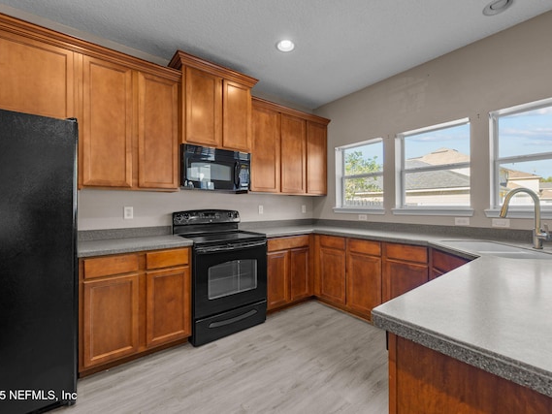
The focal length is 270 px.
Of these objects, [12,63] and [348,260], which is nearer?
[12,63]

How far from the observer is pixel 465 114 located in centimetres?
266

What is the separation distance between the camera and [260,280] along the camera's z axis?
2.89 m

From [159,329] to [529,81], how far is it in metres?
3.75

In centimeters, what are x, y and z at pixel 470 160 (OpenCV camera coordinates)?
(193, -46, 265)

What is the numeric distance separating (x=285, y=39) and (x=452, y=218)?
7.89 ft

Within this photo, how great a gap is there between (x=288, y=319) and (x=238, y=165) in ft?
5.88

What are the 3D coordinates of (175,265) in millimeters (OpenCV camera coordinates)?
(-869, 503, 2369)

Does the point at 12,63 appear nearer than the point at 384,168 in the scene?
Yes

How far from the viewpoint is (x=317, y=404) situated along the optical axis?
5.67 ft

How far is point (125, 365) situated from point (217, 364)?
735 mm

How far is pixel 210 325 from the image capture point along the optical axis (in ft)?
8.19

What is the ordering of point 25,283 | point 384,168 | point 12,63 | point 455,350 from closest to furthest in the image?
point 455,350, point 25,283, point 12,63, point 384,168

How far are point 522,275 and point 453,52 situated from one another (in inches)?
99.8

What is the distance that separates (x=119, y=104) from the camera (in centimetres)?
236

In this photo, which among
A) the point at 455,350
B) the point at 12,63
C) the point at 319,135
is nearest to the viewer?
the point at 455,350

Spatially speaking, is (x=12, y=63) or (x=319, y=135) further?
(x=319, y=135)

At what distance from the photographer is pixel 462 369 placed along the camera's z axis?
675 mm

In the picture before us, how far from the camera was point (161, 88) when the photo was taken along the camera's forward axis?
2.57 m

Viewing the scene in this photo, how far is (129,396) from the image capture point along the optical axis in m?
1.84

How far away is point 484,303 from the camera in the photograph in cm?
84

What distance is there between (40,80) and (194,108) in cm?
114

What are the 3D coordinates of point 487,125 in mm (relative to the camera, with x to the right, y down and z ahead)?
(1982, -762, 2515)
